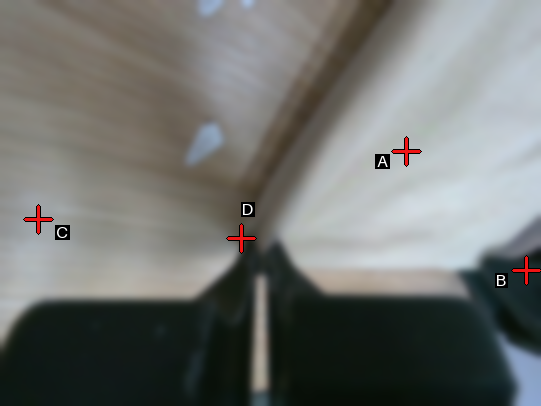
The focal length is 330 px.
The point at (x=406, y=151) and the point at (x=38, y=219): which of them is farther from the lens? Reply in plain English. Depth comparison of the point at (x=406, y=151) and the point at (x=38, y=219): the farther is the point at (x=406, y=151).
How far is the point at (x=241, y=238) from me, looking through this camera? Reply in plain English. In camera coordinates, the point at (x=241, y=238) has a depth of 145 mm.
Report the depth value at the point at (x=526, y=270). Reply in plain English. Along the camera's viewing axis, the point at (x=526, y=270) is 241 mm out.
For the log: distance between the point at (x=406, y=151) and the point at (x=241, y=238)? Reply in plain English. The distance from the point at (x=406, y=151) to the point at (x=241, y=238) is 79 mm.
